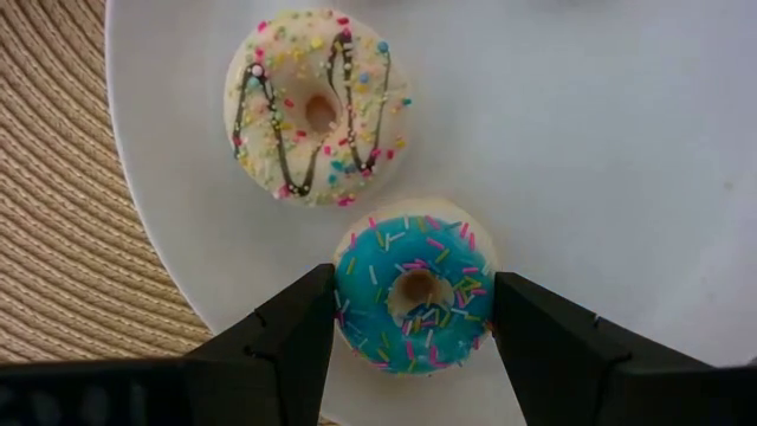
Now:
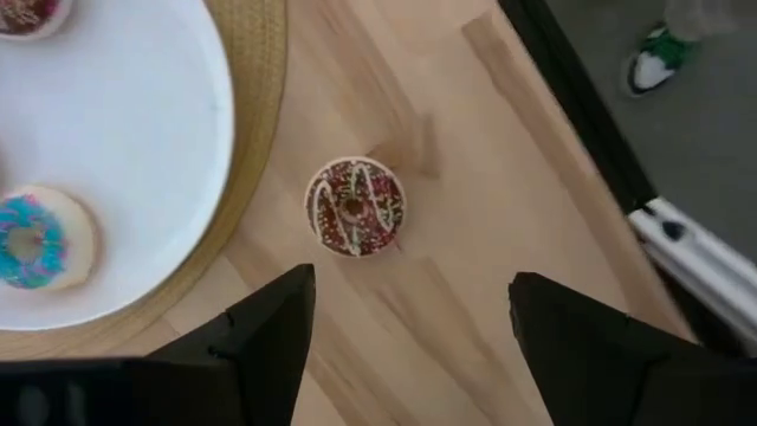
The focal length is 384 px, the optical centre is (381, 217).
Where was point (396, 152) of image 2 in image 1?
out of view
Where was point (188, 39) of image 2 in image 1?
out of view
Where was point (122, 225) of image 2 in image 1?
hidden
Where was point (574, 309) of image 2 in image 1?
on the gripper
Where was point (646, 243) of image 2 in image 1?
out of view
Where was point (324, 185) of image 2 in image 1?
out of view
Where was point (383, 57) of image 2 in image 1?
out of view
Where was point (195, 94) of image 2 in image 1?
out of view
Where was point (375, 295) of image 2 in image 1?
out of view
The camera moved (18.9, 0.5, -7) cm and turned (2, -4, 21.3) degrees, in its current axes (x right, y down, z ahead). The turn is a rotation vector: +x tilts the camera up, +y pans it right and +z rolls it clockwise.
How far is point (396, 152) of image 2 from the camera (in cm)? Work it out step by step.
In image 1: out of view, so can't triangulate
Depth by eye ≈ 19.5 cm
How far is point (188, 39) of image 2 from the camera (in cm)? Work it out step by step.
In image 1: out of view, so can't triangulate
Depth by eye ≈ 16.0 cm
